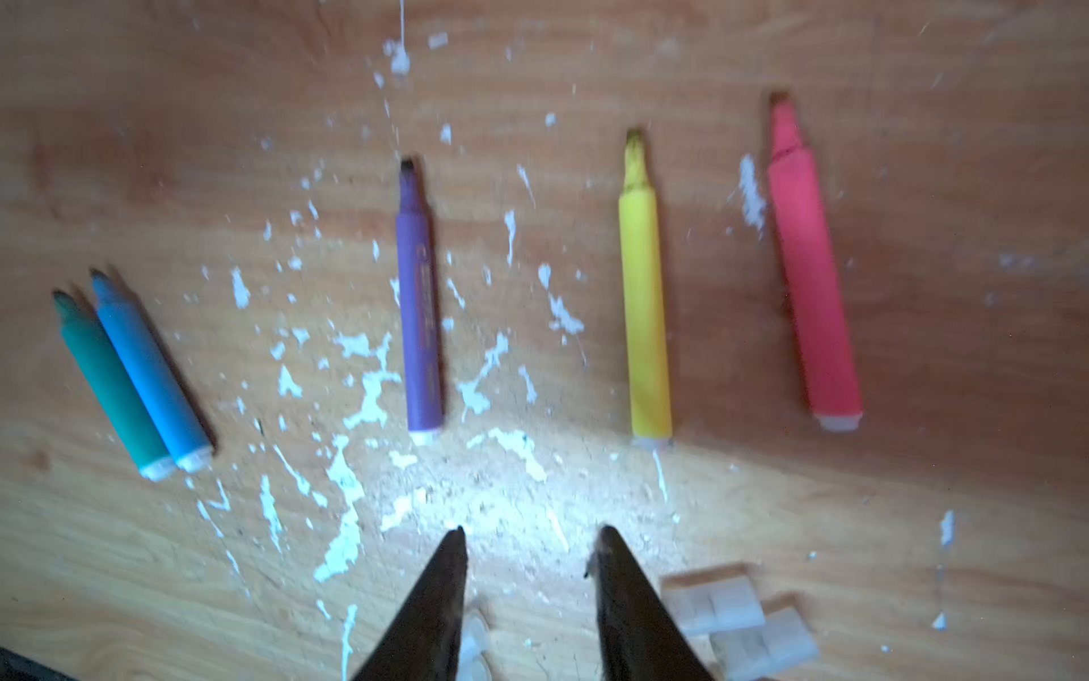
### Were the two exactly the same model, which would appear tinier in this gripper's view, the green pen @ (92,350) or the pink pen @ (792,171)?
the green pen

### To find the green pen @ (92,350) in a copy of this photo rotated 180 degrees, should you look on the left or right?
right

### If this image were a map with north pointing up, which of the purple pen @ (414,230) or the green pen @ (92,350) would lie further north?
the purple pen

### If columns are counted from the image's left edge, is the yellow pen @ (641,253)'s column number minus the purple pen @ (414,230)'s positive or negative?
positive

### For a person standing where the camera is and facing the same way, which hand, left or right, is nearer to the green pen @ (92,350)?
left

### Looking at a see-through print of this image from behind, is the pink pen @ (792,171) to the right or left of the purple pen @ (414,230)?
left

